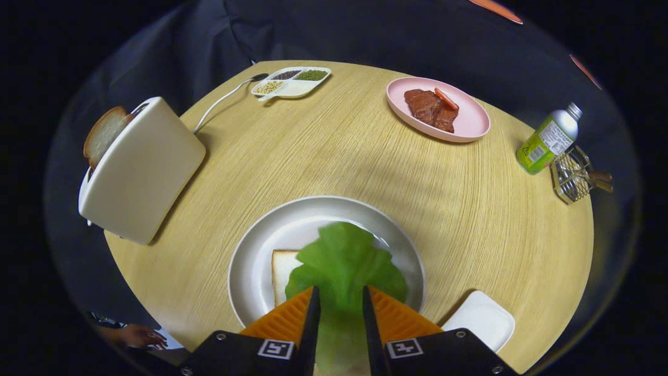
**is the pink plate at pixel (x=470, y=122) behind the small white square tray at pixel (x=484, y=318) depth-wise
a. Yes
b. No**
a.

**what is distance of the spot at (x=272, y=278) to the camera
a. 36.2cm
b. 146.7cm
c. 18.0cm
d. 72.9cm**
c.

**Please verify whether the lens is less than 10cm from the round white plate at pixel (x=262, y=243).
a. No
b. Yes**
a.

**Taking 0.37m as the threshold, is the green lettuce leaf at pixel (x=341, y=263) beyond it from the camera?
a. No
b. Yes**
a.

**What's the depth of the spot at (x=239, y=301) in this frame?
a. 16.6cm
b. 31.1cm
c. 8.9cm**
a.

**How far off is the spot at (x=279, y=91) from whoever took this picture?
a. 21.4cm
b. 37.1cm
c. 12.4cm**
b.

